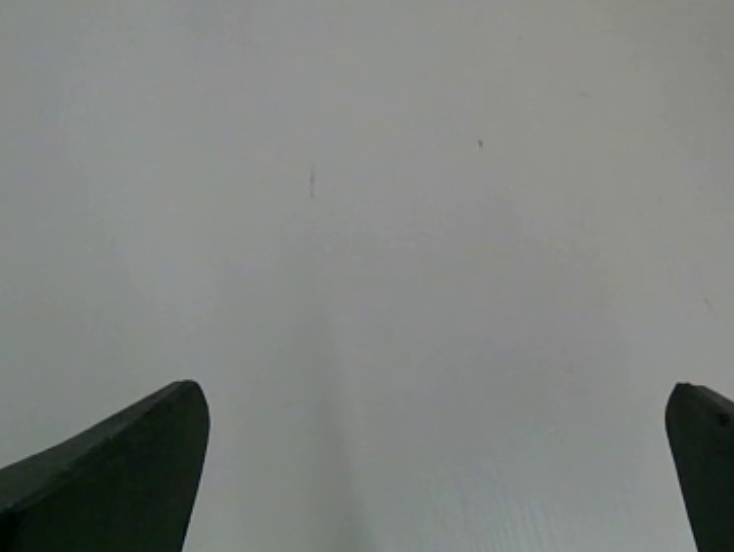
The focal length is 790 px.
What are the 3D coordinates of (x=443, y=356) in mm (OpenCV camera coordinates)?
(38, 39, 388)

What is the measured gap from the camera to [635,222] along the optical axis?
1.373 ft

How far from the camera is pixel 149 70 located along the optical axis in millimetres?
444

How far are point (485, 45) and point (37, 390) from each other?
0.980 feet

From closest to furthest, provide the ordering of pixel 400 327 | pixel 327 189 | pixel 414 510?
pixel 414 510
pixel 400 327
pixel 327 189

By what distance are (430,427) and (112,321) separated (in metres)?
0.160

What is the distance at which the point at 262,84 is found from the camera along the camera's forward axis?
442 millimetres

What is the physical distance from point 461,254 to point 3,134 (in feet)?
0.794

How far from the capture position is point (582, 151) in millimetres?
434

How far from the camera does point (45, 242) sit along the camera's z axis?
40.4 centimetres

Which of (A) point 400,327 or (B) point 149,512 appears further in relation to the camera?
(A) point 400,327

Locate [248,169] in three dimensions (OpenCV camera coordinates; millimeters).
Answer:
(-61, -55, 423)

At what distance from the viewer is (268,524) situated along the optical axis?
35.6 centimetres

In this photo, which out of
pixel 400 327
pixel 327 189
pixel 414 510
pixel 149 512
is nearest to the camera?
pixel 149 512

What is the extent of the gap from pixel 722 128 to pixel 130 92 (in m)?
0.332

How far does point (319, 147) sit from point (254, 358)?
12.0 cm

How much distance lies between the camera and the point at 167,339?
1.270 feet

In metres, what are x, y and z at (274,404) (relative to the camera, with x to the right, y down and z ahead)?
(-0.043, 0.061, 0.377)

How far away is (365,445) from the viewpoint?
0.370 meters

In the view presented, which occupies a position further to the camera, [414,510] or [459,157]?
[459,157]

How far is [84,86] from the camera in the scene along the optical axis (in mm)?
438

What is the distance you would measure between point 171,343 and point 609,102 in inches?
10.78

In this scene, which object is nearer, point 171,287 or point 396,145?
point 171,287
